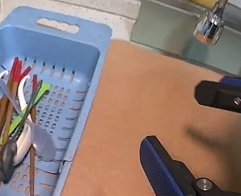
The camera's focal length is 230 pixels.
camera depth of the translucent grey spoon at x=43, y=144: 11.5 inches
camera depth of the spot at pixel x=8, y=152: 10.2 inches
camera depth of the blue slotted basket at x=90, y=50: 13.8 inches
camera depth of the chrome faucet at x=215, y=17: 14.0 inches
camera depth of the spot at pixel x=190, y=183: 3.3 inches
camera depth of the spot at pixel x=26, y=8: 14.4 inches
